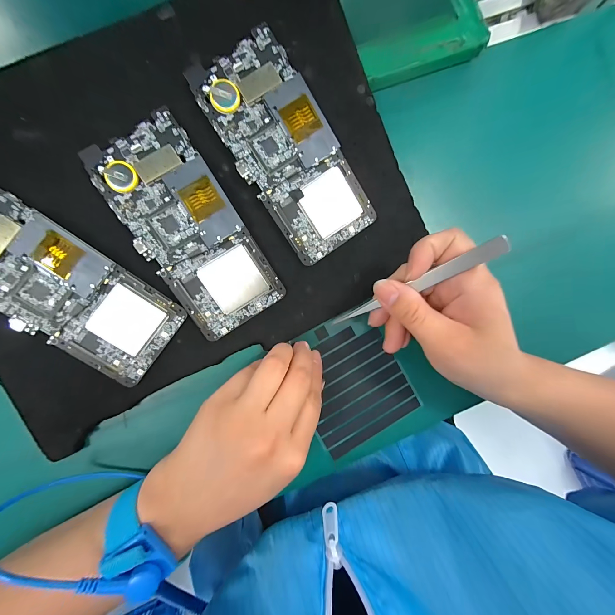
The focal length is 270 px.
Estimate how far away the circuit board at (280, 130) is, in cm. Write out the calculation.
Edge pixels: (226, 55), (339, 247)
True size ≈ 16.7 cm
Size in pixels = sqrt((339 - 226)^2 + (247 - 55)^2) = 223 px
Distance from the camera = focal length * true size / size in pixels = 270 * 16.7 / 223 = 20.2 cm
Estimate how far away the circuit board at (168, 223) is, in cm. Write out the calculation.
Edge pixels: (120, 137), (241, 324)
True size ≈ 16.5 cm
Size in pixels = sqrt((241 - 120)^2 + (324 - 137)^2) = 223 px
Distance from the camera = focal length * true size / size in pixels = 270 * 16.5 / 223 = 20.0 cm
